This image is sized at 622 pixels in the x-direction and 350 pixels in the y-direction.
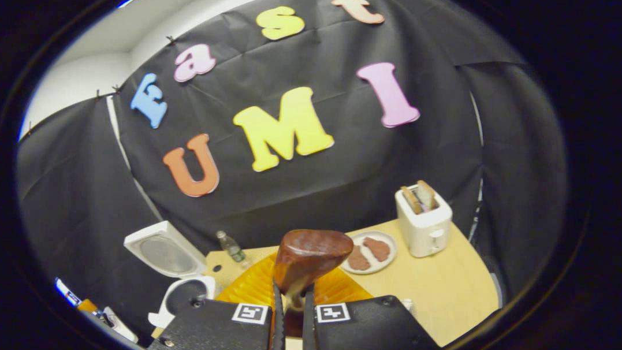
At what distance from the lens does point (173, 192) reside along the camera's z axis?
0.82 meters

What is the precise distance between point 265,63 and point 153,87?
0.65 metres

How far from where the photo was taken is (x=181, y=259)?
0.42 m

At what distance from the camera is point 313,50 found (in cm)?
65.4

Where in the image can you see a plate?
(369, 252)

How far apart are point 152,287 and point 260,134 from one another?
4.359 ft

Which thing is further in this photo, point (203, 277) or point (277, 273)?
point (203, 277)

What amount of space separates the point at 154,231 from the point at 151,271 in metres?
0.81

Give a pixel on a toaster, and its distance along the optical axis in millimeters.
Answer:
(423,223), 421 millimeters

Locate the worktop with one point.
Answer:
(450, 293)

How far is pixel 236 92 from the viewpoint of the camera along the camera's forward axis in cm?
71.1

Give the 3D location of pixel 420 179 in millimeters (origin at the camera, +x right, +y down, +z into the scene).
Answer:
(516, 21, 765)

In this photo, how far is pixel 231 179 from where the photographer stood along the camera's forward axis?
2.658 ft

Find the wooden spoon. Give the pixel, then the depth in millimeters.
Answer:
[312,255], 71 millimeters

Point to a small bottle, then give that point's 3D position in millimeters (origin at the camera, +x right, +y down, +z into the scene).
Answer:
[231, 246], at (-306, 320, 632)

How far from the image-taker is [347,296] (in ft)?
0.26

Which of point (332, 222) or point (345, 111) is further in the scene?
point (332, 222)

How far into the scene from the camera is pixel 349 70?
673 mm

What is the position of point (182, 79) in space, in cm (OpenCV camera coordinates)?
(-62.2, -55.9, 65.3)

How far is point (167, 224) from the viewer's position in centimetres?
37.6

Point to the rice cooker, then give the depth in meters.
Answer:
(173, 270), 0.435 meters

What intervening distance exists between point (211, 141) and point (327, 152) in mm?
534
